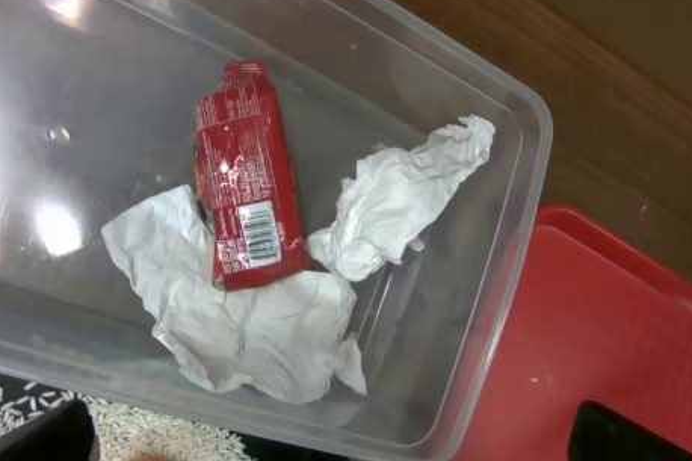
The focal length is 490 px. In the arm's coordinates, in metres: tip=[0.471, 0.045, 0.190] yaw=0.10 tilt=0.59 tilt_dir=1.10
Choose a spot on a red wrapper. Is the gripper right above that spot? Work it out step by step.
Red wrapper: at (242, 167)
Where the gripper would land: (223, 329)
Error right in the image ≈ 0.007 m
Error up in the image ≈ 0.082 m
Image right, in the arm's axes = (cos(yaw), sin(yaw)) = (cos(0.10), sin(0.10)) = (0.995, 0.100)
Image up, in the arm's axes = (-sin(yaw), cos(yaw)) = (-0.100, 0.995)
Move = error right × image right + error up × image up = 0.007 × (0.995, 0.100) + 0.082 × (-0.100, 0.995) = (-0.001, 0.082) m
Target = tip + move = (0.471, 0.045) + (-0.001, 0.082) = (0.470, 0.127) m
Distance to move = √((-0.001)² + 0.082²) = 0.082 m
Lined up (within 0.02 m)? 0.082 ≥ 0.02, so no
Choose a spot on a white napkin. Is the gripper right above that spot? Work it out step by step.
White napkin: at (256, 336)
Where the gripper would land: (223, 329)
Error right in the image ≈ 0.018 m
Error up in the image ≈ -0.006 m
Image right, in the arm's axes = (cos(yaw), sin(yaw)) = (cos(0.10), sin(0.10)) = (0.995, 0.100)
Image up, in the arm's axes = (-sin(yaw), cos(yaw)) = (-0.100, 0.995)
Move = error right × image right + error up × image up = 0.018 × (0.995, 0.100) + (-0.006) × (-0.100, 0.995) = (0.019, -0.004) m
Target = tip + move = (0.471, 0.045) + (0.019, -0.004) = (0.490, 0.041) m
Distance to move = √(0.019² + (-0.004)²) = 0.019 m
Lined up (within 0.02 m)? 0.019 < 0.02, so yes
